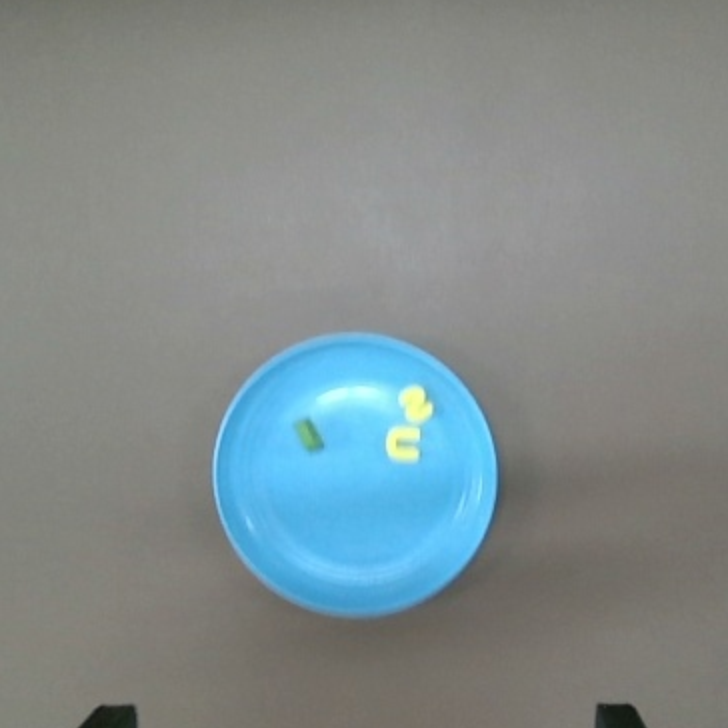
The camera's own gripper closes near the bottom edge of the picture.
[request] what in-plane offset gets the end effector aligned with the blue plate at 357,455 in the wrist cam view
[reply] 3.4 centimeters to the left, then 0.9 centimeters up
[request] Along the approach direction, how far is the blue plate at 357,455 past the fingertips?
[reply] 39.0 centimeters
